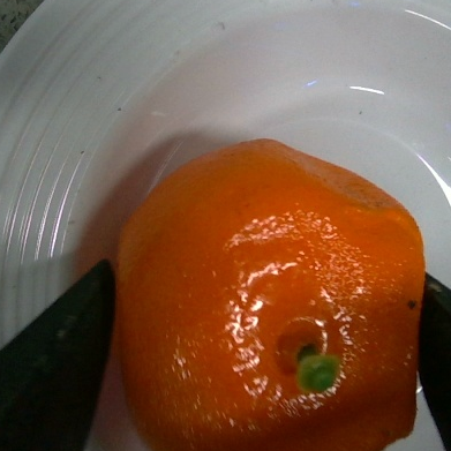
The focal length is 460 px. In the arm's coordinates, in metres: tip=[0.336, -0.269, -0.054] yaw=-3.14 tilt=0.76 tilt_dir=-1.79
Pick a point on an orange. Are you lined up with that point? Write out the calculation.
Orange: at (271, 268)
Going straight down, the gripper lands at: (256, 278)
Offset right in the image: about -0.005 m, after correcting for the viewing angle (in raw pixels, the point is right of the landing spot)
Offset up in the image: about 0.001 m
Image right, in the arm's axes = (cos(yaw), sin(yaw)) = (cos(-3.14), sin(-3.14)) = (-1.000, -0.002)
Image up, in the arm's axes = (-sin(yaw), cos(yaw)) = (0.002, -1.000)
Move = offset right * image right + offset up * image up = -0.005 * (-1.000, -0.002) + 0.001 * (0.002, -1.000) = (0.005, -0.001) m
Goal = tip + move = (0.336, -0.269) + (0.005, -0.001) = (0.341, -0.270) m
Distance to move = sqrt(0.005^2 + (-0.001)^2) = 0.005 m
Lined up (within 0.02 m)? 0.005 < 0.02, so yes
